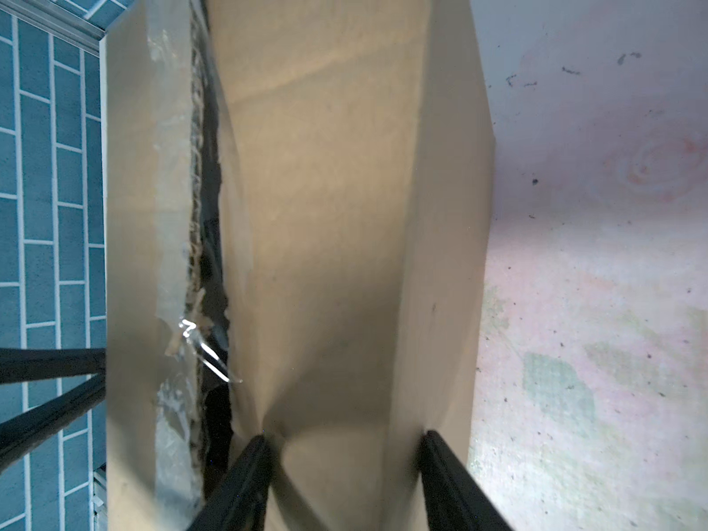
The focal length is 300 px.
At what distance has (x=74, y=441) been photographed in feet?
1.636

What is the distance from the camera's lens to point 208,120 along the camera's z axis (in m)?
0.084

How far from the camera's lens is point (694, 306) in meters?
0.159

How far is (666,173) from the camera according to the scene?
0.545 feet

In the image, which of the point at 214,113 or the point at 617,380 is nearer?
the point at 214,113

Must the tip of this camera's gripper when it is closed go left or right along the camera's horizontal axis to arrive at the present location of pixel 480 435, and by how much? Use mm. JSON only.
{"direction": "right", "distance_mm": 92}

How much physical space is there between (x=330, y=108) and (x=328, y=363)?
0.055 m

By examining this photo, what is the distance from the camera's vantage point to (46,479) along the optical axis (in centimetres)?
46.5

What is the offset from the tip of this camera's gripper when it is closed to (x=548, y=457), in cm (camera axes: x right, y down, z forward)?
(12.6, 5.8, 9.5)

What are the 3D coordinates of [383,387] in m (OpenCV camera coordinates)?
(0.006, 0.025, 0.064)

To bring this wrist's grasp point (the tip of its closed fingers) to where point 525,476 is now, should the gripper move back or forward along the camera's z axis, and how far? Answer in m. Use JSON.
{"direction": "forward", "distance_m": 0.101}

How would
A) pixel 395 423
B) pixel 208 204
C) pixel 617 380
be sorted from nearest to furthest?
1. pixel 395 423
2. pixel 208 204
3. pixel 617 380

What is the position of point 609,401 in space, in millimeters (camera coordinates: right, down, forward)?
(146, 73, 174)

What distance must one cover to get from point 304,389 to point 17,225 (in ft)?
2.118

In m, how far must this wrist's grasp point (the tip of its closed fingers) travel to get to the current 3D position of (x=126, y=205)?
0.110

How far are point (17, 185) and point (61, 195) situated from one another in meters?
0.053

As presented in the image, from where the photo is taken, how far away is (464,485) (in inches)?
2.76

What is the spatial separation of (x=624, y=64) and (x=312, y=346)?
226 millimetres

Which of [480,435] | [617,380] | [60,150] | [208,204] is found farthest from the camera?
[60,150]

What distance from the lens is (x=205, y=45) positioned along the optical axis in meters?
0.084

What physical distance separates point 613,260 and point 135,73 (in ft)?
0.787

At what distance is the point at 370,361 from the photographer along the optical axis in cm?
6.5

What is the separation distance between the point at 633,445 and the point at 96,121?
2.675ft

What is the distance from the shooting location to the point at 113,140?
0.366 feet

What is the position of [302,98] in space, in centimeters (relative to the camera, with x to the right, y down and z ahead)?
(-1.2, -3.6, 7.1)

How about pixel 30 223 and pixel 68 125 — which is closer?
pixel 30 223

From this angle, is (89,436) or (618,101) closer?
(618,101)
